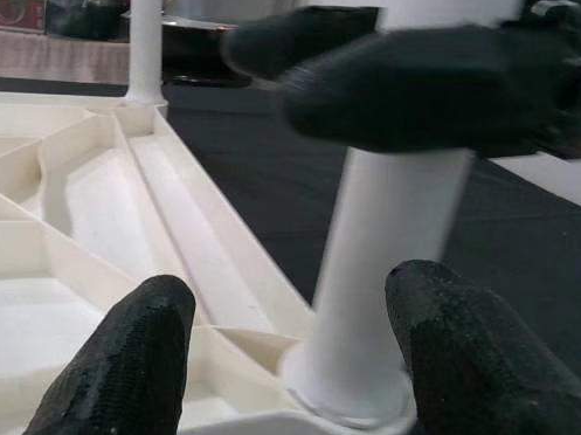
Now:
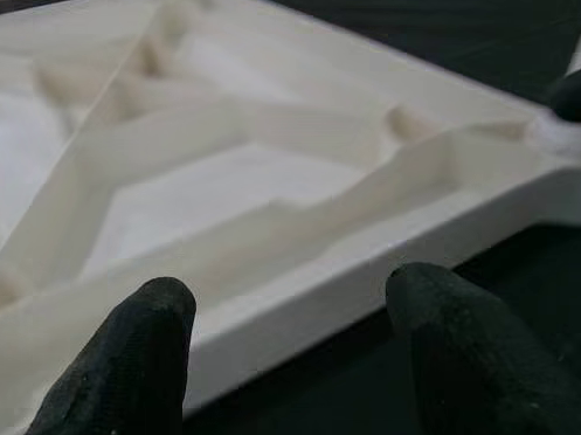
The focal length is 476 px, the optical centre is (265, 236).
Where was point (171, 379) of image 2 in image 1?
on the gripper
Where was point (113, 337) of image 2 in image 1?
on the gripper
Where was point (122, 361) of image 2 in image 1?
on the gripper
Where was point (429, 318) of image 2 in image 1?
on the gripper
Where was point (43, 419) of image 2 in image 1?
on the gripper
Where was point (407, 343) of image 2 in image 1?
on the gripper
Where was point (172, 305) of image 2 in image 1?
on the gripper
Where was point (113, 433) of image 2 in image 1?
on the gripper
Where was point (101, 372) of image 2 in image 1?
on the gripper
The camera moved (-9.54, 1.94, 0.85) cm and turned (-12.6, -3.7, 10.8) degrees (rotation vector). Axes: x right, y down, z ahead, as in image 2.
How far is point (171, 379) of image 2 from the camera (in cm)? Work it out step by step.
Same point in image 1: it moves with the camera, so can't triangulate
Depth by eye ~ 8.0 cm
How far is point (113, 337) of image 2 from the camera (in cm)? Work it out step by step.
Same point in image 1: it moves with the camera, so can't triangulate
Depth by eye ~ 7.4 cm
